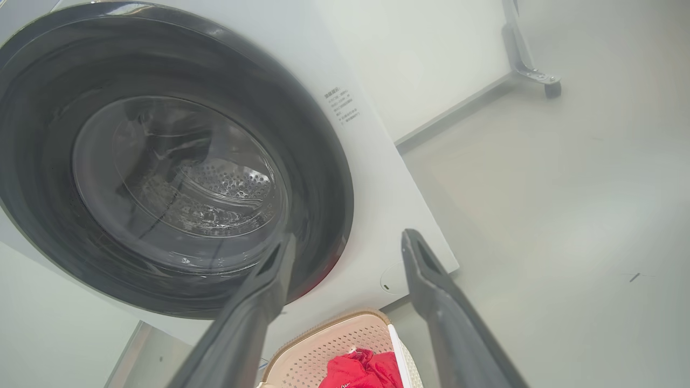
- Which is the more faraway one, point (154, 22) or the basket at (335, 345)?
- Of point (154, 22) and the basket at (335, 345), the more remote from the camera is the basket at (335, 345).
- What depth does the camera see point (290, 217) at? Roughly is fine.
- Point (290, 217) is at a depth of 41 centimeters.
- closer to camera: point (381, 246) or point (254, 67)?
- Between point (254, 67) and point (381, 246), the nearer to the camera turns out to be point (254, 67).
